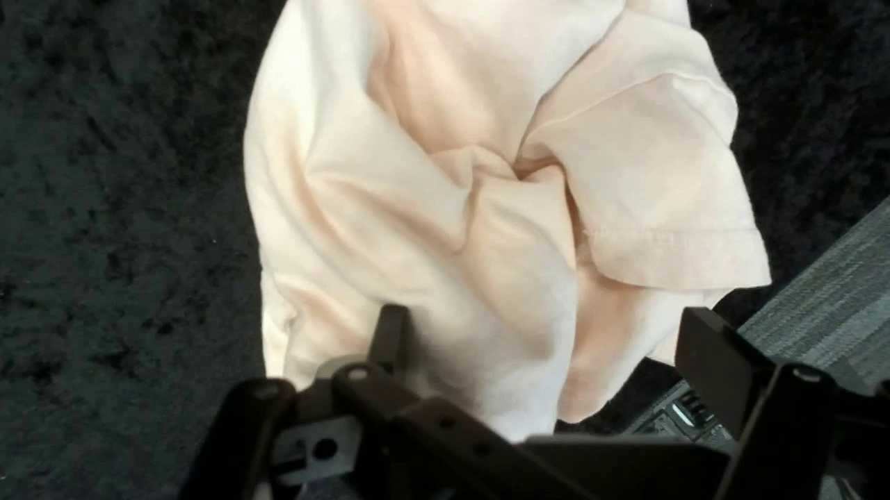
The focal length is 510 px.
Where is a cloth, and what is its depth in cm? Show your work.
Location: (496, 186)
Edge pixels: (254, 220), (753, 220)
Apparent span = 753 - 254 = 499 px
Actual span ≈ 16.9 cm
Depth = focal length × actual span / apparent span = 510 × 16.9 / 499 = 17.3 cm
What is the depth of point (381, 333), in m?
0.137
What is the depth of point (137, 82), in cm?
21.5
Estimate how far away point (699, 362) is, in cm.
14.6
